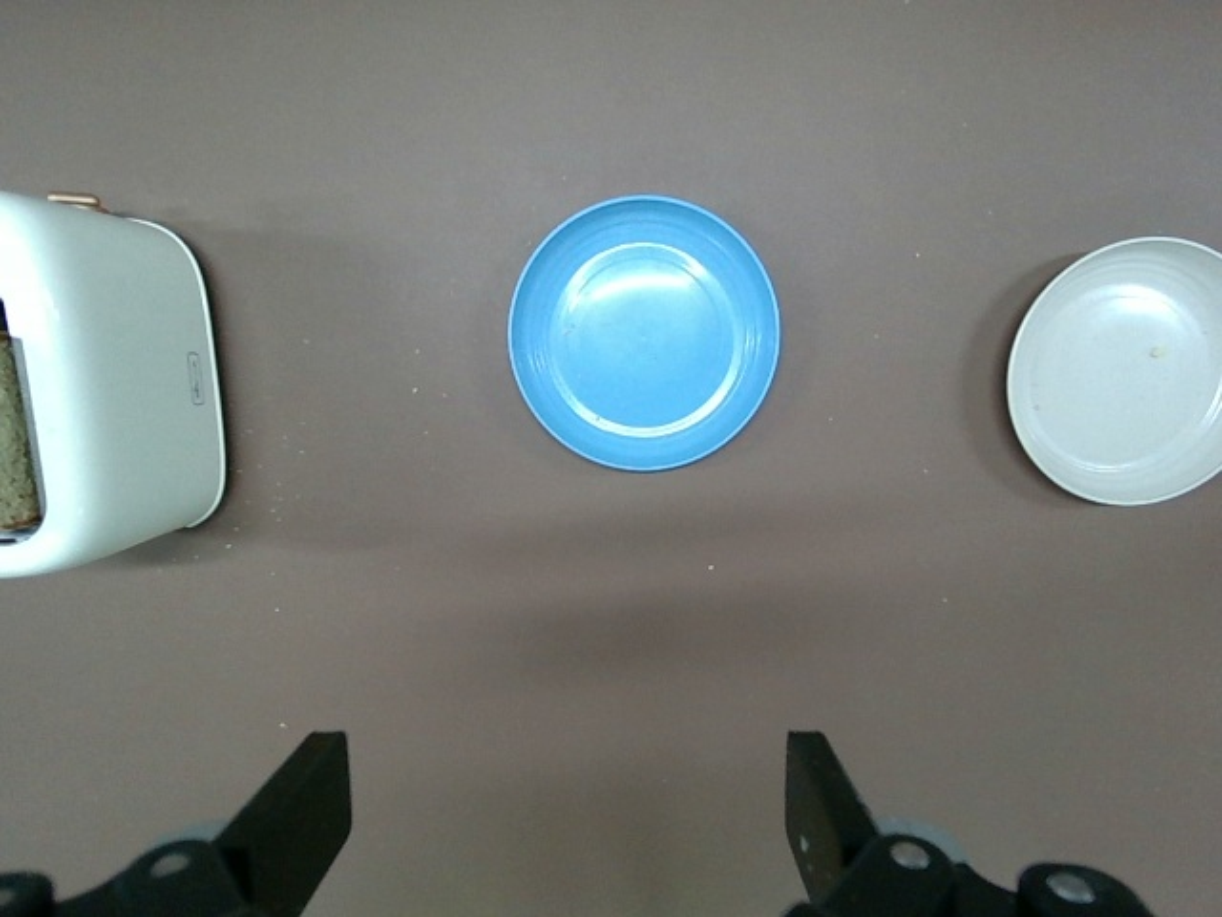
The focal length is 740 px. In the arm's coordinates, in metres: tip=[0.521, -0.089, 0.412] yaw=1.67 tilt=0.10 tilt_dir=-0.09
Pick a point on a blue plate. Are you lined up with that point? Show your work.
Blue plate: pixel (642, 314)
Spot straight below the gripper: (613, 448)
Gap right in the image ≈ 0.023 m
Gap up in the image ≈ 0.100 m
Image right, in the arm's axes = (cos(yaw), sin(yaw)) = (cos(1.67), sin(1.67)) = (-0.099, 0.995)
Image up, in the arm's axes = (-sin(yaw), cos(yaw)) = (-0.995, -0.099)
Move = gap right × image right + gap up × image up = 0.023 × (-0.099, 0.995) + 0.100 × (-0.995, -0.099) = (-0.102, 0.013) m
New position = tip + move = (0.521, -0.089) + (-0.102, 0.013) = (0.419, -0.076) m
Distance to move = √((-0.102)² + 0.013²) = 0.103 m
Lined up (within 0.02 m)? 0.103 ≥ 0.02, so no
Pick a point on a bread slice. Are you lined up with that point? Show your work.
Bread slice: pixel (20, 488)
Spot straight below the gripper: (613, 448)
Gap right in the image ≈ -0.336 m
Gap up in the image ≈ 0.007 m (measured in the arm's xy plane; from this camera angle, the point appears below the landing spot)
Image right, in the arm's axes = (cos(yaw), sin(yaw)) = (cos(1.67), sin(1.67)) = (-0.099, 0.995)
Image up, in the arm's axes = (-sin(yaw), cos(yaw)) = (-0.995, -0.099)
Move = gap right × image right + gap up × image up = -0.336 × (-0.099, 0.995) + 0.007 × (-0.995, -0.099) = (0.026, -0.335) m
New position = tip + move = (0.521, -0.089) + (0.026, -0.335) = (0.547, -0.424) m
Distance to move = √(0.026² + (-0.335)²) = 0.336 m
Lined up (within 0.02 m)? 0.336 ≥ 0.02, so no
